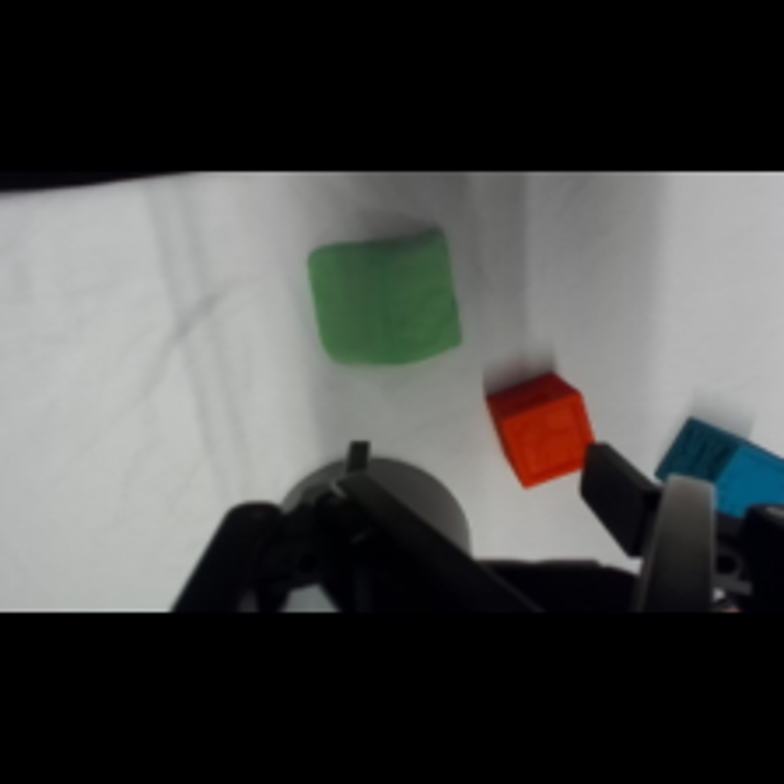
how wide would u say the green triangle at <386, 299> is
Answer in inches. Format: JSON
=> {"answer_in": 3.7}
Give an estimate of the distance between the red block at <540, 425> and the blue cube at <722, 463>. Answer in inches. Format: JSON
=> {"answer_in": 5.3}
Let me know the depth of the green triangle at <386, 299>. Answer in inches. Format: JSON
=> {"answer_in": 11.1}
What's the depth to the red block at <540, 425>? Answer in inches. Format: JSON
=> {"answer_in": 11.2}
